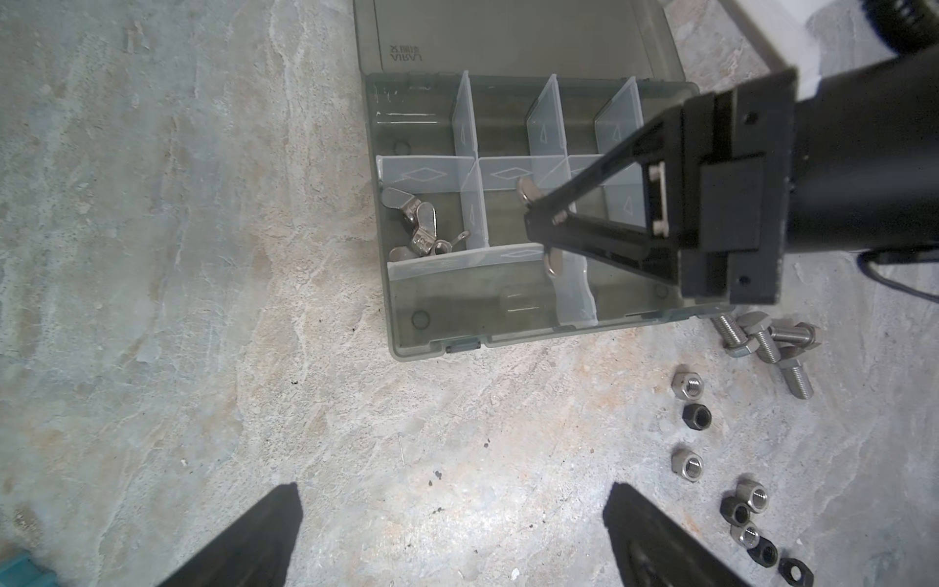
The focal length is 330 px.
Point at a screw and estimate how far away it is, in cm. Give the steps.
Position in the image: (790, 363)
Edge pixels: (788, 347), (800, 398)
Span in the image = sqrt((800 - 788)**2 + (398 - 347)**2) = 52 px
Physical span ~ 5.3 cm
Depth = focal length * physical span / span in the image = 330 * 5.3 / 52 = 33.6 cm
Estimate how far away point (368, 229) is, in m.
0.28
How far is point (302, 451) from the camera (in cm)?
24.9
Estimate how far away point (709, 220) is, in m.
0.13
